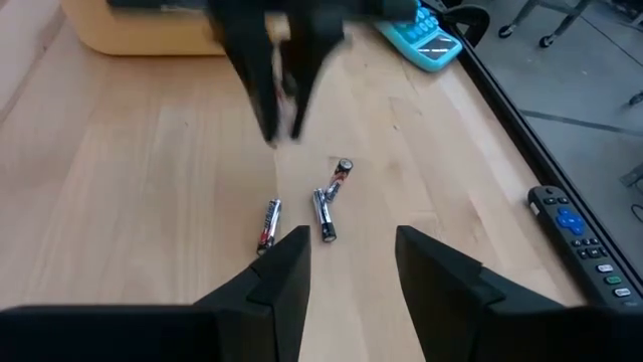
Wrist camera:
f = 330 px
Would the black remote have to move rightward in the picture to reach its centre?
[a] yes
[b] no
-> b
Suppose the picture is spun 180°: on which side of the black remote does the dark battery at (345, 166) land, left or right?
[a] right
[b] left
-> a
